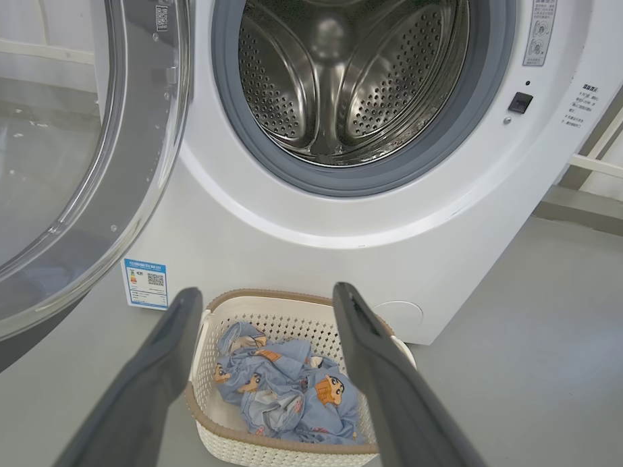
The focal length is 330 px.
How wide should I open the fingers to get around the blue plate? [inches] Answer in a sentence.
No blue plate in view, so I can't say.

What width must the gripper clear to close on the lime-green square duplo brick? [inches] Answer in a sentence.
This image doesn't seem to have a lime-green square duplo brick in it.

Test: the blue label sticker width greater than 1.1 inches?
yes

